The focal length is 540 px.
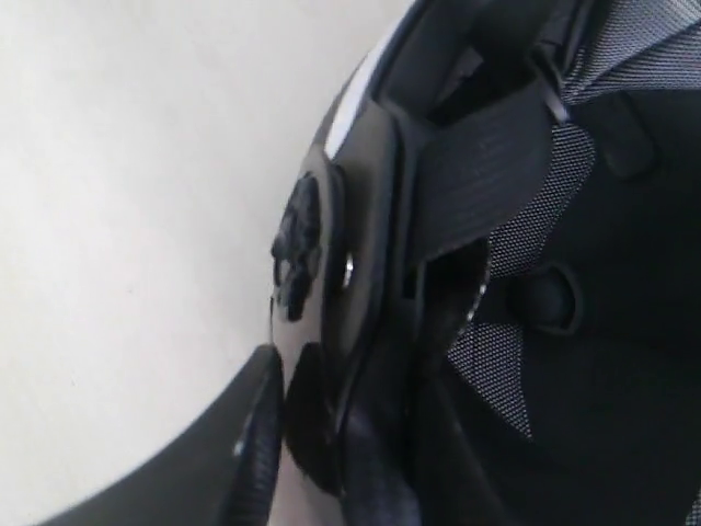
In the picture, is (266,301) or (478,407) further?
(266,301)

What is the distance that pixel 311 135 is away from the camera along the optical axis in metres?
0.28

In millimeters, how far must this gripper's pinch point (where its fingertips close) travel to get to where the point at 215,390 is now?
126

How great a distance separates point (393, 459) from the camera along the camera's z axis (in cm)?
9.2

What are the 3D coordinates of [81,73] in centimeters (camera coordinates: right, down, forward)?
(-11.8, -7.3, 24.0)

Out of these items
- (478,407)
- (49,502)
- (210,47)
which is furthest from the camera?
(210,47)

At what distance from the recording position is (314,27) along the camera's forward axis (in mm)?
293

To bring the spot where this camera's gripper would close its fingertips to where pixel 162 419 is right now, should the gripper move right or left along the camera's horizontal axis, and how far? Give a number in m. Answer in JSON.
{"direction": "left", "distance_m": 0.075}

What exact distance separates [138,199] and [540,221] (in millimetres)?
170

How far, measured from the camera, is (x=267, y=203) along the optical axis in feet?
0.84

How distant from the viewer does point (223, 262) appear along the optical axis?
24.3 centimetres

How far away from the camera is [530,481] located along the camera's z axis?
0.07 m

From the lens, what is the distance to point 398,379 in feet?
0.29

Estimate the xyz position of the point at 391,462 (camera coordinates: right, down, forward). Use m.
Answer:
(0.007, 0.037, 0.091)

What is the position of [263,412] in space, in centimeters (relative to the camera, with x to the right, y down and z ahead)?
(-1.4, 2.8, 8.9)

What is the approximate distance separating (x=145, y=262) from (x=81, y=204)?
0.04m

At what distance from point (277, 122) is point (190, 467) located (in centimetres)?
21.7

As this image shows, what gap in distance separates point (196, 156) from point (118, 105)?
1.55 inches

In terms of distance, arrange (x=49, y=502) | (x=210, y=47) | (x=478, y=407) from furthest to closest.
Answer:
(x=210, y=47), (x=49, y=502), (x=478, y=407)

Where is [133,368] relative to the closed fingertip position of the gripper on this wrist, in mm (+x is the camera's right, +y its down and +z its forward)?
(-87, 20, 99)

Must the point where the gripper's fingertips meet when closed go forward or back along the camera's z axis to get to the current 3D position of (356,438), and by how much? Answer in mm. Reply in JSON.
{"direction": "back", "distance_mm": 32}

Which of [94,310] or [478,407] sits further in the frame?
[94,310]

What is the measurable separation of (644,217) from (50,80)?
0.810ft

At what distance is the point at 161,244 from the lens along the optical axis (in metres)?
0.23

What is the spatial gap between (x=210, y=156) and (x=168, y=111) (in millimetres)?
28

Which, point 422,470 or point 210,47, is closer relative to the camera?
point 422,470

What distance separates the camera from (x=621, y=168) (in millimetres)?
204
